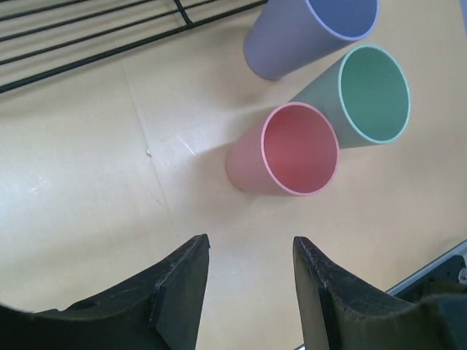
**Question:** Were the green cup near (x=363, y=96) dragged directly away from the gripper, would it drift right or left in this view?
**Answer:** Right

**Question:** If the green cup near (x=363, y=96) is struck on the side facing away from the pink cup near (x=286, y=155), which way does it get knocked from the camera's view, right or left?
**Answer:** Left

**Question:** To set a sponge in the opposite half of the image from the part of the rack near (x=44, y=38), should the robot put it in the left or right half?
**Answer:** Right

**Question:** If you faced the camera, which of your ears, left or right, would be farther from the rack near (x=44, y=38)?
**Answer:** Left

